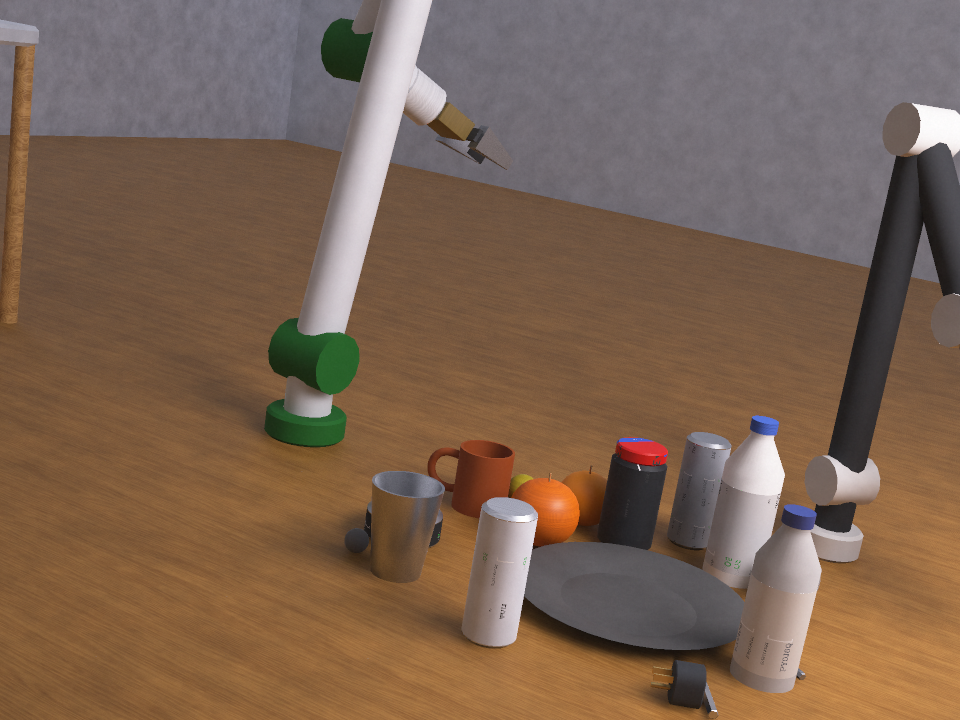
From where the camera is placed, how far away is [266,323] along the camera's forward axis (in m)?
2.238

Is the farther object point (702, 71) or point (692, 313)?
point (702, 71)

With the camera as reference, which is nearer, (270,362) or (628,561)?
(628,561)

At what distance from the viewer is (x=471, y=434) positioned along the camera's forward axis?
1796 millimetres

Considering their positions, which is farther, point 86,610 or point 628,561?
point 628,561

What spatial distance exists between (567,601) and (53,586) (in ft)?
1.652

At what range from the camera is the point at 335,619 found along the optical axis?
46.46 inches

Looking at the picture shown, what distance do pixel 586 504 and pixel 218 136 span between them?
3920mm

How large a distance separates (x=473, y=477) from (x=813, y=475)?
421 millimetres

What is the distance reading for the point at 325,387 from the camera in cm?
162.3

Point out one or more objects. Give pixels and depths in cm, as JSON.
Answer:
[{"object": "bottle", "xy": [745, 505], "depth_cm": 138.0}, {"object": "can", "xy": [499, 572], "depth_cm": 114.9}]

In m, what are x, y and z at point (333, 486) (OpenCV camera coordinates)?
(-0.177, 0.153, 1.513)

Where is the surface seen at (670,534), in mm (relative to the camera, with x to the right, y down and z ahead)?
(229, 209, 1503)

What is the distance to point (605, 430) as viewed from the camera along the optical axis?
1.920 m

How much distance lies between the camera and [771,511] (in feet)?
4.555

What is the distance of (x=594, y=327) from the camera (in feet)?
8.665

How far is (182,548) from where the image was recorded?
4.196 ft

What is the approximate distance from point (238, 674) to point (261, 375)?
0.905m
